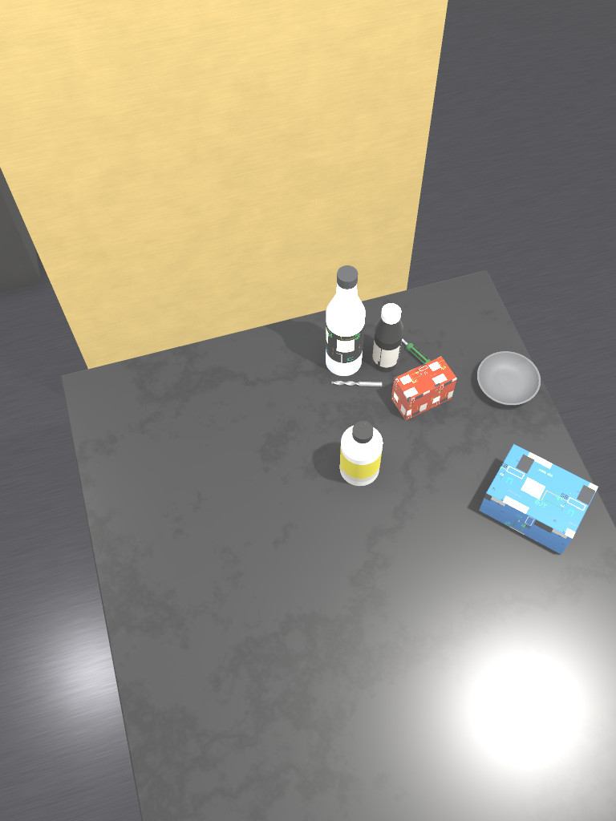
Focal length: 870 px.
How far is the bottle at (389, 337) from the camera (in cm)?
137.2
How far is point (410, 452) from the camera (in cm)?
135.9
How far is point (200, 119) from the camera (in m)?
1.486
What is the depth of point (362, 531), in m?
1.295
